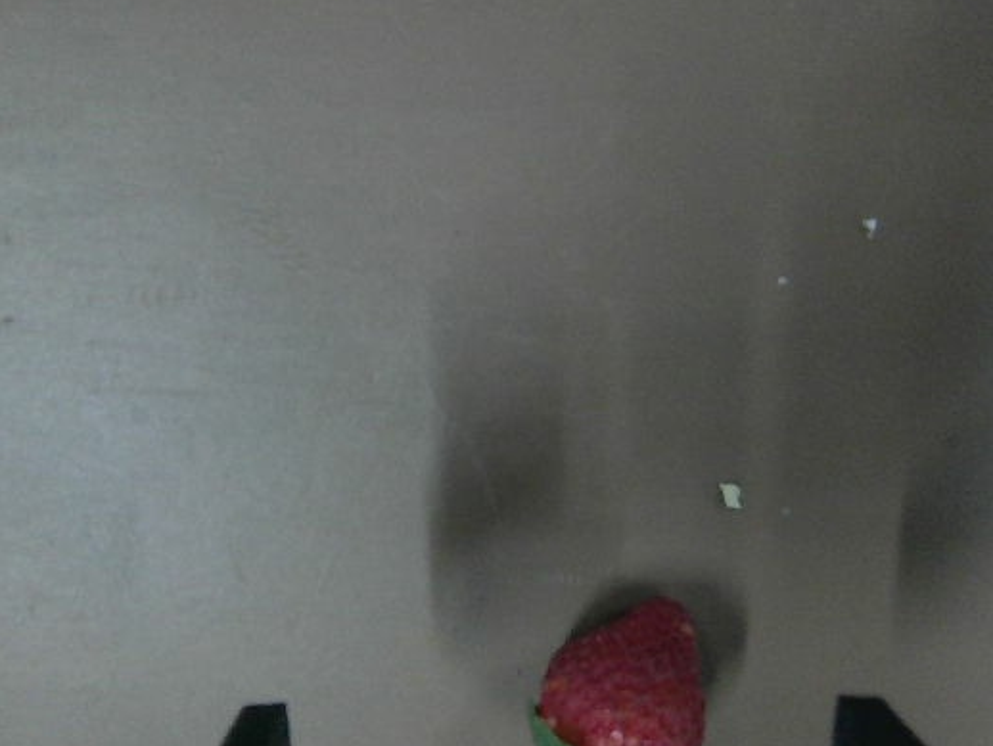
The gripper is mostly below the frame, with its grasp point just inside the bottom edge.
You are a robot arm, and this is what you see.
Operator: Please say distance from gripper finger tip until the strawberry. (Unit: centimetres)
Robot: about 1.1 cm
